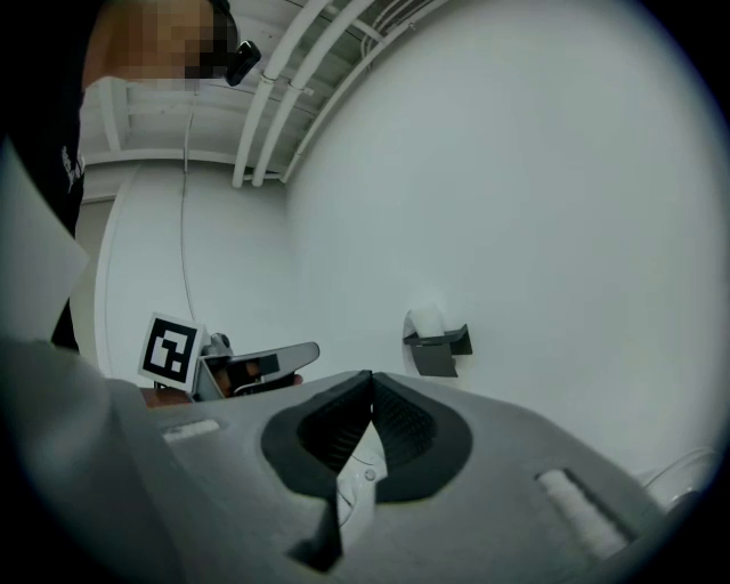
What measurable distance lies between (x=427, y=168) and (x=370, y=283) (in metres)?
0.504

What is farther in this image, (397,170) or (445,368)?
(397,170)

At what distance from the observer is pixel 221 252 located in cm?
104.3

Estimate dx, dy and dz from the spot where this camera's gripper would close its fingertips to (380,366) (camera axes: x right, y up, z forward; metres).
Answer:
(0.065, -0.297, 0.630)

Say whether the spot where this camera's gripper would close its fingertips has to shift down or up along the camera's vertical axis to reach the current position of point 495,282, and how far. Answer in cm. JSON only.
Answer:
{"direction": "up", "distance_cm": 7.1}

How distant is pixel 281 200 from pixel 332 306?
127.4cm

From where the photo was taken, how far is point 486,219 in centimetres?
41.0

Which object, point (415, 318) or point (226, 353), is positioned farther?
point (415, 318)

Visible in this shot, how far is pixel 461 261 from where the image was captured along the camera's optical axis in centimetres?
47.5

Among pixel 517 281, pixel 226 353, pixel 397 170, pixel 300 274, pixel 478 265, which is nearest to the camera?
pixel 226 353

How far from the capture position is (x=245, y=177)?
1185 millimetres

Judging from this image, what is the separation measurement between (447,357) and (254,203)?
1.788 metres

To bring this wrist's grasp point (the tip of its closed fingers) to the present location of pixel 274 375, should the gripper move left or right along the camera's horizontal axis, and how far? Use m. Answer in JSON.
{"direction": "left", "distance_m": 0.091}

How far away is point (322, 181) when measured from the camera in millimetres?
1010

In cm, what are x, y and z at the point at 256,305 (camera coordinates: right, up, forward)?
(-80.4, -11.6, 112.0)

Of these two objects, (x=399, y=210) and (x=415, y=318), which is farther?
(x=399, y=210)

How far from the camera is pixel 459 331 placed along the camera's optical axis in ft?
1.451

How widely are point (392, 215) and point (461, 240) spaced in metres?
0.288

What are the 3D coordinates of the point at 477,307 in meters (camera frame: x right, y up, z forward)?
(0.317, -0.053, 0.449)

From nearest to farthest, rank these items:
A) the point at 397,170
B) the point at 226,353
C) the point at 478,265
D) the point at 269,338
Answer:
the point at 226,353 < the point at 478,265 < the point at 397,170 < the point at 269,338

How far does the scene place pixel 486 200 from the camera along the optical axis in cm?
40.1

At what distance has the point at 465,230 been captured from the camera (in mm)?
457

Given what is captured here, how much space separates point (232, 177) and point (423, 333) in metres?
1.981

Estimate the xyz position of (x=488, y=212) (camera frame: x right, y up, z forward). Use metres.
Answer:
(0.339, 0.214, 0.402)

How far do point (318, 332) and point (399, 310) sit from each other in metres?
0.670

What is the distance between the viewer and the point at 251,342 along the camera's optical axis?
1.029 meters

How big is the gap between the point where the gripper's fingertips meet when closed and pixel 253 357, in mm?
126
